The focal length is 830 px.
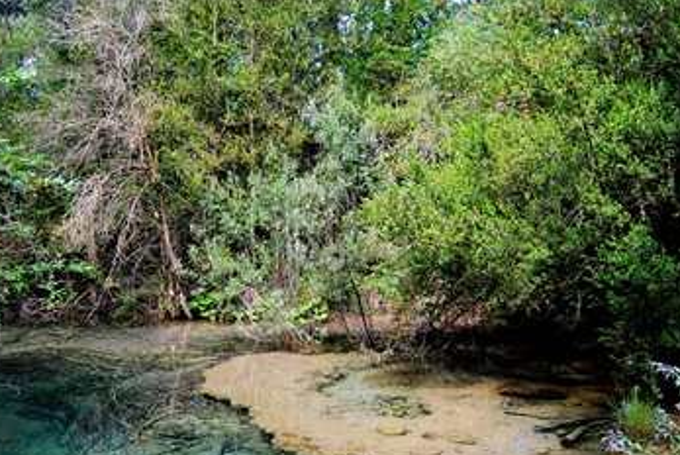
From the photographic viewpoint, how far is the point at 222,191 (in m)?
10.7

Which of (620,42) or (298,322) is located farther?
(298,322)

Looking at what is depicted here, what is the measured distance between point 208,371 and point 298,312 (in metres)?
1.53

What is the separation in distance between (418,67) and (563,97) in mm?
4541

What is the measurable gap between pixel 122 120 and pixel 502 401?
262 inches

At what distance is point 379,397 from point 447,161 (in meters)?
2.54

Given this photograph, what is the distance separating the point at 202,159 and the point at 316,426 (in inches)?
227

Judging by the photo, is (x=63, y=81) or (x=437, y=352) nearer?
(x=437, y=352)

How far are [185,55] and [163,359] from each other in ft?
15.5

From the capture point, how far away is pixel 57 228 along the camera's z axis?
10.5 metres

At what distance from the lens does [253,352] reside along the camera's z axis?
9.64m

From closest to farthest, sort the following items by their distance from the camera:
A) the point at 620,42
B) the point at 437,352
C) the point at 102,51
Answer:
the point at 620,42 → the point at 437,352 → the point at 102,51

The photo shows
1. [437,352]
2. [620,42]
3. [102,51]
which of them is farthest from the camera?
[102,51]

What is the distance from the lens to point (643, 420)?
19.6 ft

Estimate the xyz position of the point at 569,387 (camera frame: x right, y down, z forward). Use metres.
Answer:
(2.06, 1.45, 7.61)

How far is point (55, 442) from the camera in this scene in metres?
6.51

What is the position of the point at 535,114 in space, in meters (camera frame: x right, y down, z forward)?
(1.71, -0.98, 7.49)

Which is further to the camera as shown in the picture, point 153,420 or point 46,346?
point 46,346

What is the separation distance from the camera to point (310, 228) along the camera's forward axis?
9.79 metres

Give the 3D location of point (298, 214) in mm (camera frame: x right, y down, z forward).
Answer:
(-491, -148, 9773)

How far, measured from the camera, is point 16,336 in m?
10.6

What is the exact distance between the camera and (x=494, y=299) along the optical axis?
7902 millimetres

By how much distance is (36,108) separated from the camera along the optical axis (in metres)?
11.7
